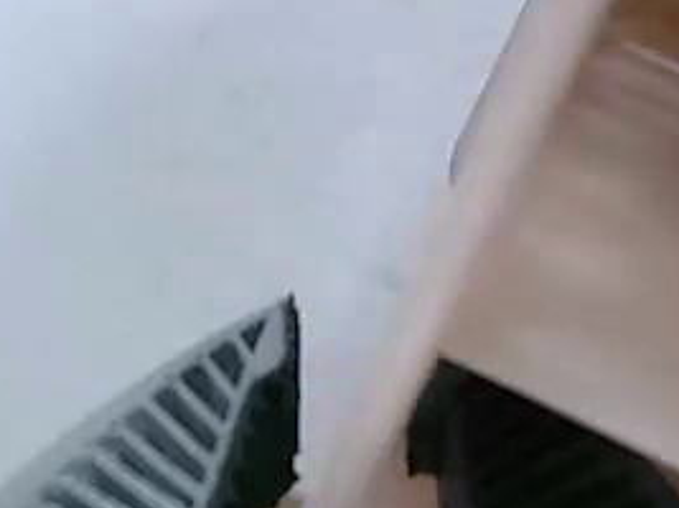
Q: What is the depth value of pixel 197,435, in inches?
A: around 4.3 inches
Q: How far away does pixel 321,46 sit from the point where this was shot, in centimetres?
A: around 29.2 centimetres
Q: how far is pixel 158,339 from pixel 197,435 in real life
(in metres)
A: around 0.196 metres
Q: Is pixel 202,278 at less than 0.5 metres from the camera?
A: yes
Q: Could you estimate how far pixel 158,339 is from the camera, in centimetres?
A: around 30.3 centimetres
